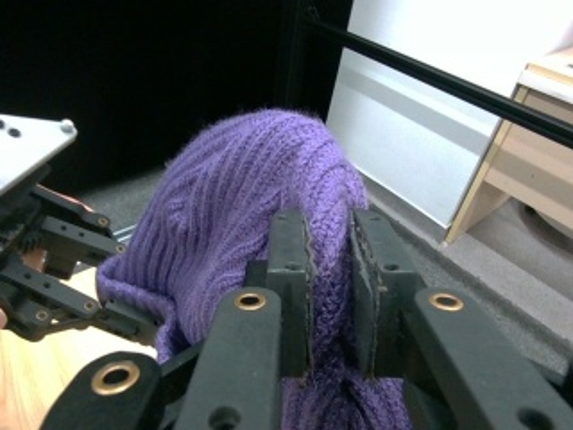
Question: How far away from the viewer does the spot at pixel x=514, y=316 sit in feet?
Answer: 4.3

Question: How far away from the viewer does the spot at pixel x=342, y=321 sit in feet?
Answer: 0.3

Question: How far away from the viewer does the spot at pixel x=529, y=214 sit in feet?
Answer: 5.8

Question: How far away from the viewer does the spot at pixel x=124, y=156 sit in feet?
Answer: 5.0

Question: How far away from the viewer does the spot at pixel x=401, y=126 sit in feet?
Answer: 5.0

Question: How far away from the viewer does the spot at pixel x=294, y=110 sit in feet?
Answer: 5.0

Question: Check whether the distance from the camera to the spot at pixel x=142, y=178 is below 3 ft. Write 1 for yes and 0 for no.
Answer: 0

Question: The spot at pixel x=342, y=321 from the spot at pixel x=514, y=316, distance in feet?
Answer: 4.8

